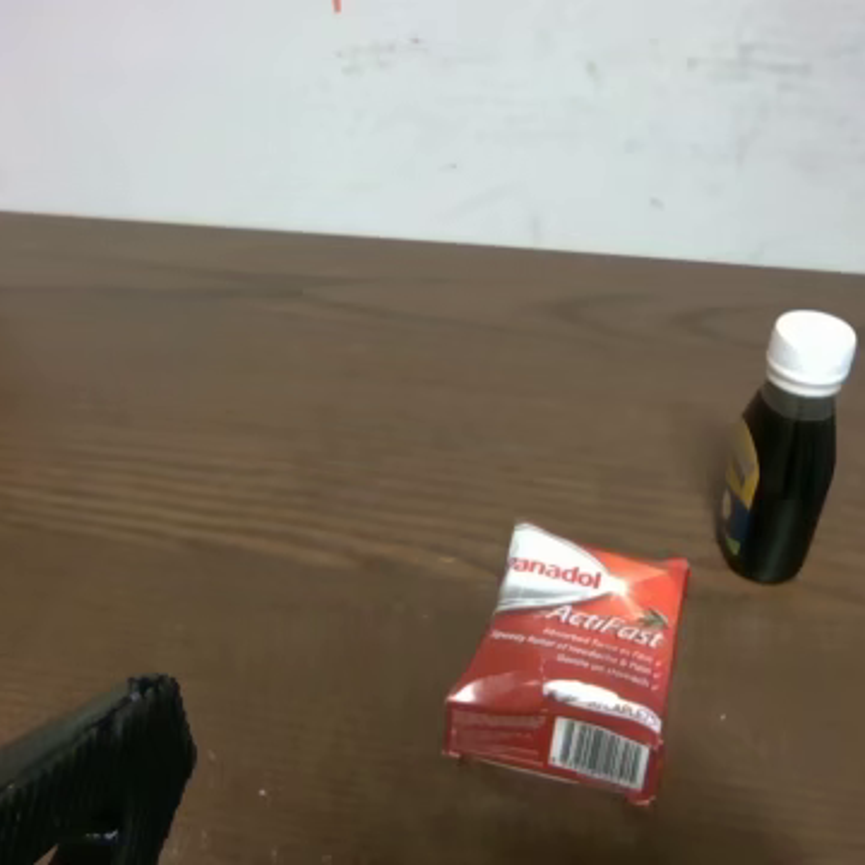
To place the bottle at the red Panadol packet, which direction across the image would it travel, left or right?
left

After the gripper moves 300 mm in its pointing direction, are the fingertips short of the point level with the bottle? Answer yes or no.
No

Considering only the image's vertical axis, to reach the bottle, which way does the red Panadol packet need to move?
up

